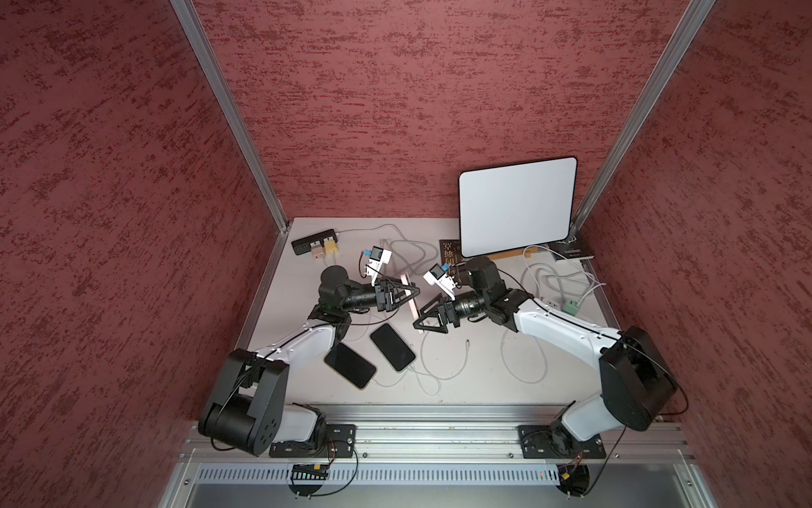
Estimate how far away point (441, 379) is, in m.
0.850
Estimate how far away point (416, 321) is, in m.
0.697
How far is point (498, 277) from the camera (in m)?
0.672
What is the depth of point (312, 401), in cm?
81.5
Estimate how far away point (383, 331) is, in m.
0.933
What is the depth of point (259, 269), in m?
1.106
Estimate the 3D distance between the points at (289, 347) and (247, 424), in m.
0.121
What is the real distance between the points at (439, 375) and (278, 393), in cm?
52.4
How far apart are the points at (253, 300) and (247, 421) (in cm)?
71.8
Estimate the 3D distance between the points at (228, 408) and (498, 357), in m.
0.687
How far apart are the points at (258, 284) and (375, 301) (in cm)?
63.8
